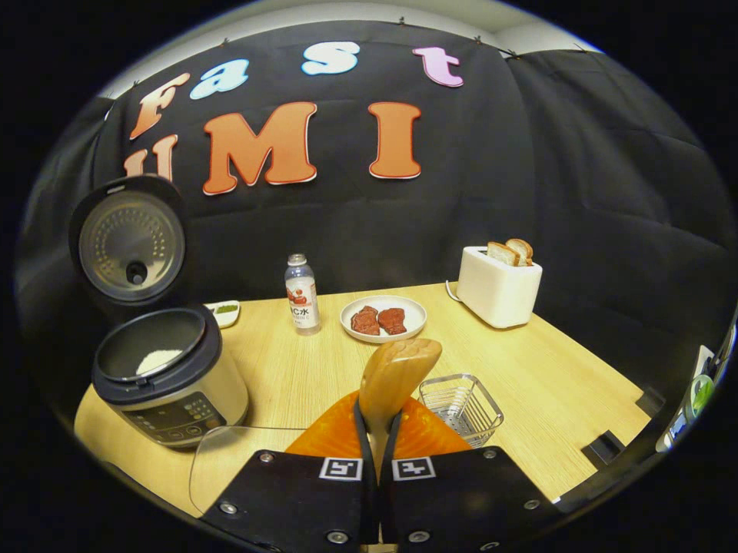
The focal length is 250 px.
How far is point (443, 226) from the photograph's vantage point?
0.79 metres

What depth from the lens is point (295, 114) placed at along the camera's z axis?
0.56 meters

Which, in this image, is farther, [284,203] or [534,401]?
[284,203]

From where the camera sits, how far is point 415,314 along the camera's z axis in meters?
0.58

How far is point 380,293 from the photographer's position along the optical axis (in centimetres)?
76.1

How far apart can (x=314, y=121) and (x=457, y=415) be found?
85.9 centimetres

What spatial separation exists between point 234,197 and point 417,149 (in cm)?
59.0

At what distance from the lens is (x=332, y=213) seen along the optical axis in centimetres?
71.6

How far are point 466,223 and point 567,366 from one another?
0.63m

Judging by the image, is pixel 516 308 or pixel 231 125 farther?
pixel 231 125

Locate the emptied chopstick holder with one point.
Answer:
(461, 405)

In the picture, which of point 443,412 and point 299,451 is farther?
point 443,412

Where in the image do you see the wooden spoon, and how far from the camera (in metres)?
(393, 375), 0.096 metres

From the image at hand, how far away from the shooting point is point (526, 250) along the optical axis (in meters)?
0.45

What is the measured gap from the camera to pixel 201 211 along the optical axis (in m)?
0.63

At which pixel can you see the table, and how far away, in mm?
[556,385], 290 mm

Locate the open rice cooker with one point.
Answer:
(160, 375)

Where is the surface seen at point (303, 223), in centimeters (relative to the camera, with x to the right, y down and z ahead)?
(-20.0, -18.5, 71.3)

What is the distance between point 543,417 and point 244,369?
54.0 centimetres

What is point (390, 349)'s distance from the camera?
3.98 inches

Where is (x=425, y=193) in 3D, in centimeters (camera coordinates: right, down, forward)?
(18.0, -30.3, 73.6)
